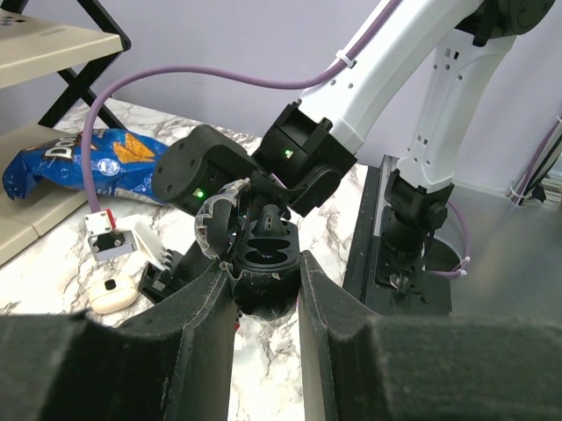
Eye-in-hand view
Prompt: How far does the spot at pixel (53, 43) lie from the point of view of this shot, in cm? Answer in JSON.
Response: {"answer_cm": 46.4}

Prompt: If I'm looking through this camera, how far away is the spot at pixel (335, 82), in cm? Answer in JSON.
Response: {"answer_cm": 30.4}

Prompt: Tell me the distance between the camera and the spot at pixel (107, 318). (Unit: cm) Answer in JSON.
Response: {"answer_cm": 41.4}

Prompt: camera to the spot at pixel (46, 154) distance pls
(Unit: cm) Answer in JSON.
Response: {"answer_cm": 47.9}

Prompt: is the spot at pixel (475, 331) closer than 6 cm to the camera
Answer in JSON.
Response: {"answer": true}

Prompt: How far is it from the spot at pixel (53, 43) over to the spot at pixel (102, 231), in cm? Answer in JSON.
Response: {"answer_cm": 34.0}

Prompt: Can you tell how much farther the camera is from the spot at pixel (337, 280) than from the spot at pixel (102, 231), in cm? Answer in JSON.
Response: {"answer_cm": 21.9}

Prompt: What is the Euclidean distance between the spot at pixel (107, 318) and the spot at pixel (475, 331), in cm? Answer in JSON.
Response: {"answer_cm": 46.1}

